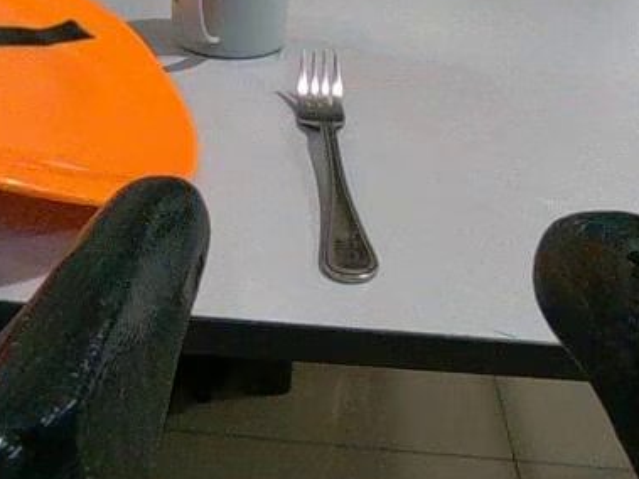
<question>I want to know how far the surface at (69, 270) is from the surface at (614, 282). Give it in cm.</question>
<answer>about 6.1 cm</answer>
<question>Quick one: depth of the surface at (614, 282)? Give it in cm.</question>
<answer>about 8.1 cm</answer>
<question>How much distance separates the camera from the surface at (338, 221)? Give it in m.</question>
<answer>about 0.275 m</answer>
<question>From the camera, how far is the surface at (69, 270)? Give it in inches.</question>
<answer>about 2.8 in</answer>
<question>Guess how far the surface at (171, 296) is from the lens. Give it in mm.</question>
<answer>about 81 mm</answer>
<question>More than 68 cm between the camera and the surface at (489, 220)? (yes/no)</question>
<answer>no</answer>
